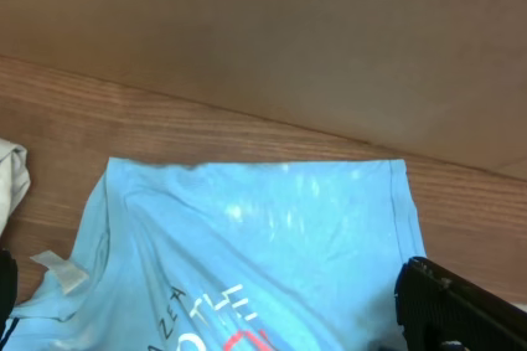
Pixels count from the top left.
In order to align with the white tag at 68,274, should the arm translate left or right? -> Left
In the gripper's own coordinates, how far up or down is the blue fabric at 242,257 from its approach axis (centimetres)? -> Down 22 centimetres
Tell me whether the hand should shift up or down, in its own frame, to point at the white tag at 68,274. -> Down
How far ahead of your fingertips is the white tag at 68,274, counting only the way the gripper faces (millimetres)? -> 206 millimetres
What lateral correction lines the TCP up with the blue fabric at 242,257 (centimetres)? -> Right 3 centimetres
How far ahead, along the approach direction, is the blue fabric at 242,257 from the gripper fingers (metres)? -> 0.23 metres
